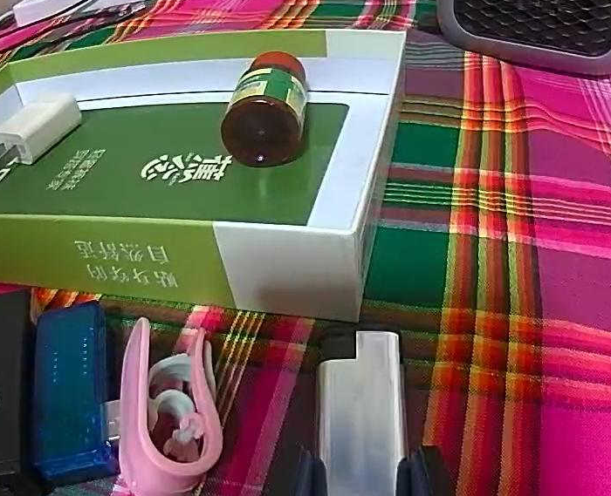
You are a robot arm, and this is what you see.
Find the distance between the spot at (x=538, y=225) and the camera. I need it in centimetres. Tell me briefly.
The z-distance from the camera to the spot at (x=538, y=225) is 17.9 cm.
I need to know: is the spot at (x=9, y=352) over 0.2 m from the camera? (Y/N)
N
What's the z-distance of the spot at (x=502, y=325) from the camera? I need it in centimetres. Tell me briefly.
Seen from the camera, the spot at (x=502, y=325) lies at a depth of 14.8 cm.
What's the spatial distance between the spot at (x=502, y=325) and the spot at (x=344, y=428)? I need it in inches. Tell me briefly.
The spot at (x=502, y=325) and the spot at (x=344, y=428) sit about 2.3 in from each other.
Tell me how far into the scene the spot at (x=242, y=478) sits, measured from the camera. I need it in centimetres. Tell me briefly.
The distance from the camera to the spot at (x=242, y=478) is 12.3 cm.
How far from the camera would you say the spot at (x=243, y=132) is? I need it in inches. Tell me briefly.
The camera is separated from the spot at (x=243, y=132) by 8.0 in.
